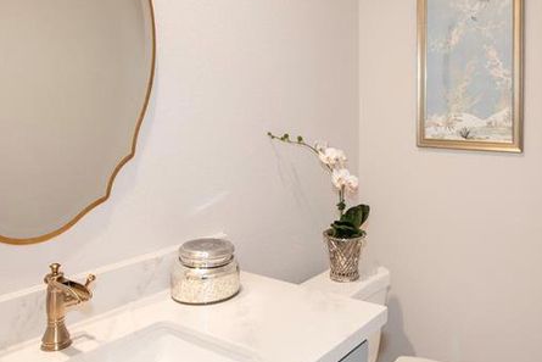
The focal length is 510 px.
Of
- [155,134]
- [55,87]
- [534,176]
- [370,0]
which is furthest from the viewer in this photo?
[370,0]

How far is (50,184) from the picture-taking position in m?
1.23

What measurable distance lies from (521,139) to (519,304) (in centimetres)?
64

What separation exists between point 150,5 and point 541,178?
151 cm

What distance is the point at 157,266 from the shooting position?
146 centimetres

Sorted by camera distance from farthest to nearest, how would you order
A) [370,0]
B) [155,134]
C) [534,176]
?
[370,0] → [534,176] → [155,134]

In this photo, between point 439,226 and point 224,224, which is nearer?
point 224,224

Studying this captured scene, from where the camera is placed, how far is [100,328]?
1.28m

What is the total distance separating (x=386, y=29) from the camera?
7.12 ft

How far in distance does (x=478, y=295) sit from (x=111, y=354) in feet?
4.80

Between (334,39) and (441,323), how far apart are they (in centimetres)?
128

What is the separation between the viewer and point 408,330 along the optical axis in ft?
7.52

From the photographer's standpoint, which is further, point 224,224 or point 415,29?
point 415,29

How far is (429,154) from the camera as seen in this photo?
213 cm

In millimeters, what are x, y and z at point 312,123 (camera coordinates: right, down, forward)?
(172, -233, 2017)

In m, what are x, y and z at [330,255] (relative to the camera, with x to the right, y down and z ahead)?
(0.23, 0.26, 1.90)

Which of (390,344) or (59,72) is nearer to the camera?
(59,72)

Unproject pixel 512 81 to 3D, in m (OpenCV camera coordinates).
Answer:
(0.94, -0.39, 1.86)

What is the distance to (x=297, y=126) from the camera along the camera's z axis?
6.37 feet

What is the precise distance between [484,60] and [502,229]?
26.7 inches

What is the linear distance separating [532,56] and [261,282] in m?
1.31

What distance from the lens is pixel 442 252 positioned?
7.04 ft

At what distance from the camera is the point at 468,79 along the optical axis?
1978 millimetres
